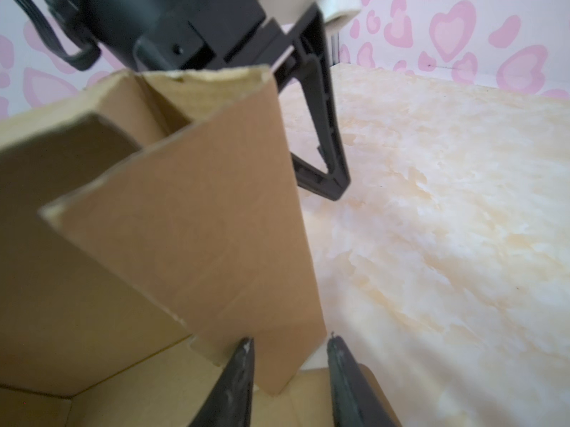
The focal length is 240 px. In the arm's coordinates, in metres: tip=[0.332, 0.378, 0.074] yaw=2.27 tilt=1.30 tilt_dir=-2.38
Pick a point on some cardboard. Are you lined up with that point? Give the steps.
Cardboard: pixel (62, 334)
Going straight down, the gripper lands at: (313, 398)
Gap right in the picture ≈ -0.123 m
Gap up in the picture ≈ 0.016 m
Picture right, in the arm's axes = (cos(yaw), sin(yaw)) = (cos(2.27), sin(2.27)) = (-0.644, 0.765)
Picture up, in the arm's axes = (-sin(yaw), cos(yaw)) = (-0.765, -0.644)
Move = gap right × picture right + gap up × picture up = -0.123 × (-0.644, 0.765) + 0.016 × (-0.765, -0.644) = (0.067, -0.104) m
Goal = tip + move = (0.332, 0.378) + (0.067, -0.104) = (0.399, 0.274) m
Length of the move = √(0.067² + (-0.104)²) = 0.124 m
Lined up (within 0.02 m)? 0.124 ≥ 0.02, so no
